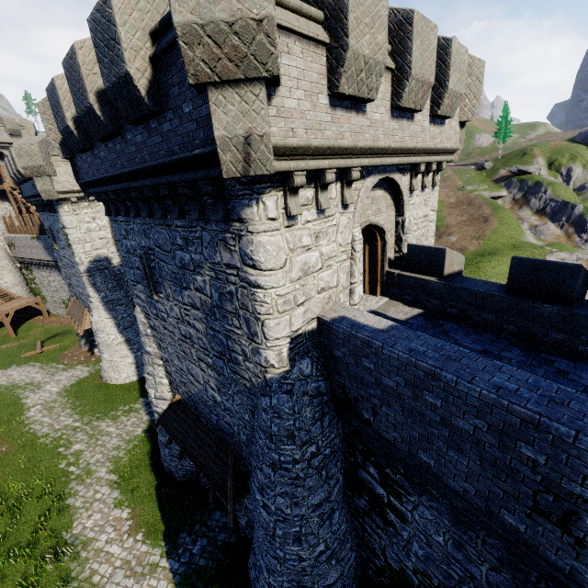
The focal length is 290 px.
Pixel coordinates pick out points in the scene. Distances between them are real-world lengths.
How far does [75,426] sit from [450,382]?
23264 millimetres

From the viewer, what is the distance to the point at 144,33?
17.4 ft

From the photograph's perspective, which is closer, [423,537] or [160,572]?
[423,537]

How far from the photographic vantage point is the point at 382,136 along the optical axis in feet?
24.2

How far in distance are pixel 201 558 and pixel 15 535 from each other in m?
9.03

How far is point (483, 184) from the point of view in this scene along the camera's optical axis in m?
52.0

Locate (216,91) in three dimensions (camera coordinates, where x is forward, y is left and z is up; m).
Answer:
(4.46, 1.18, 3.07)

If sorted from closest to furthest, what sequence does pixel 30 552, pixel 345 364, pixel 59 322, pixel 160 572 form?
pixel 345 364 < pixel 160 572 < pixel 30 552 < pixel 59 322

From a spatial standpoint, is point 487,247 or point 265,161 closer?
point 265,161

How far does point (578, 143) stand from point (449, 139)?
236 ft

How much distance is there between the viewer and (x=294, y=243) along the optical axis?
21.4 ft

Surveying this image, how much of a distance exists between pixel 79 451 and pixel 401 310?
19.9m

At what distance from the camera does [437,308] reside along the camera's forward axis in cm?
921

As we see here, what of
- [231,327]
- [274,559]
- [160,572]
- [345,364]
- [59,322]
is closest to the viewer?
[345,364]

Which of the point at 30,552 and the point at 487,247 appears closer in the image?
the point at 30,552

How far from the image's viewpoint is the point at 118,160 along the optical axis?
8.13 meters

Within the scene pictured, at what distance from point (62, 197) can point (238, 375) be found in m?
18.5

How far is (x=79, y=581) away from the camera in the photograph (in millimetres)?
11414

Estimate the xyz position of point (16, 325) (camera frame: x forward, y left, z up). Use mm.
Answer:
(34750, 32741, -3746)

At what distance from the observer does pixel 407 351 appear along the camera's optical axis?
18.7 ft

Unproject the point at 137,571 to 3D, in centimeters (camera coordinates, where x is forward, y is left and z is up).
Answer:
(1152, 614, -1089)

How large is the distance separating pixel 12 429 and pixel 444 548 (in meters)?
25.7

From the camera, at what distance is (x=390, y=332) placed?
6449 millimetres
